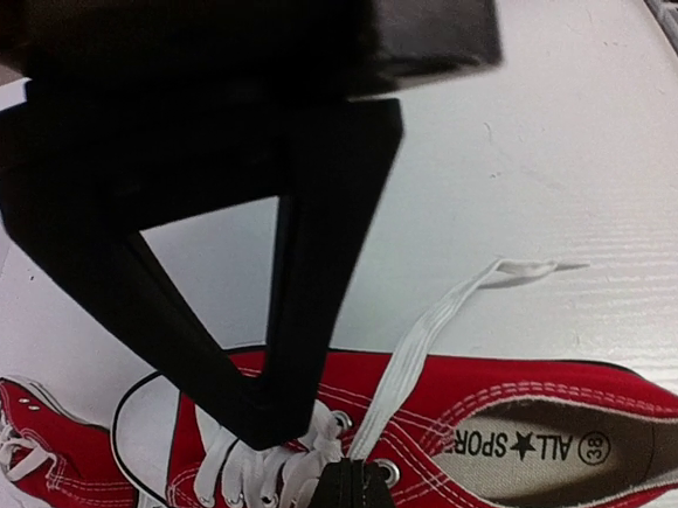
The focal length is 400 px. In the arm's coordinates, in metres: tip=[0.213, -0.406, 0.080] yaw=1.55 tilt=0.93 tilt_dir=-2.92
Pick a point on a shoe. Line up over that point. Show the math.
Shoe: pixel (53, 458)
Where the gripper would land: (412, 463)
Error right in the image ≈ -0.159 m
Error up in the image ≈ -0.014 m
Image right, in the arm's axes = (cos(yaw), sin(yaw)) = (cos(1.55), sin(1.55)) = (0.021, 1.000)
Image up, in the arm's axes = (-sin(yaw), cos(yaw)) = (-1.000, 0.021)
Move = error right * image right + error up * image up = -0.159 * (0.021, 1.000) + (-0.014) * (-1.000, 0.021) = (0.011, -0.159) m
Target = tip + move = (0.213, -0.406) + (0.011, -0.159) = (0.224, -0.565) m
Length of the move = sqrt(0.011^2 + (-0.159)^2) = 0.159 m
Lined up before moving (within 0.02 m)? 0.159 >= 0.02, so no
